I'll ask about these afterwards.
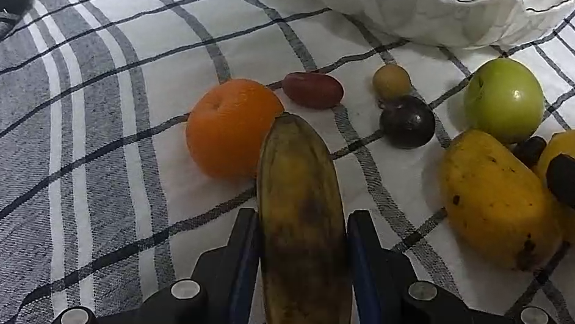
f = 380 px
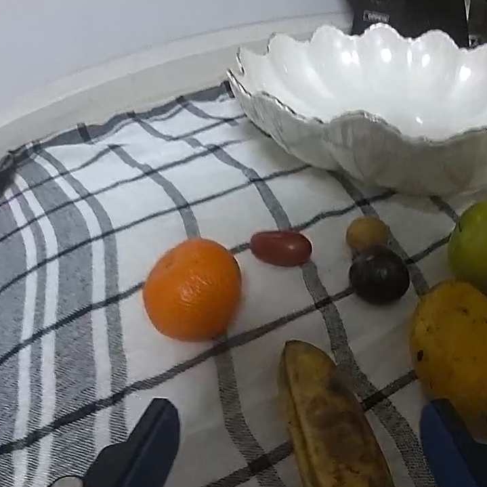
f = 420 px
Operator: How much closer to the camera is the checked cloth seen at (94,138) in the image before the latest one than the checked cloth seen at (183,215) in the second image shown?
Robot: 7.4 cm
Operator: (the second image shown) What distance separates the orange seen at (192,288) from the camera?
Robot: 16.9 cm
